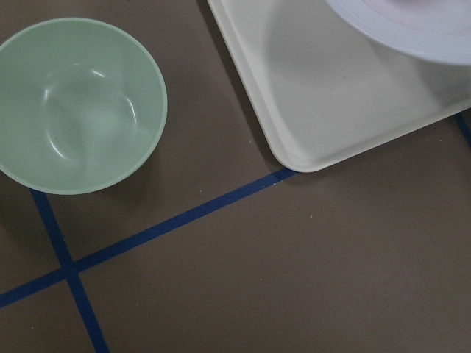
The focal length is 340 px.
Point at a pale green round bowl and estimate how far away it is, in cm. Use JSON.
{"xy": [84, 92], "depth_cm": 28.9}
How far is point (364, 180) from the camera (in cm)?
32.7
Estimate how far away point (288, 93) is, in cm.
32.7
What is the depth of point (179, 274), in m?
0.293
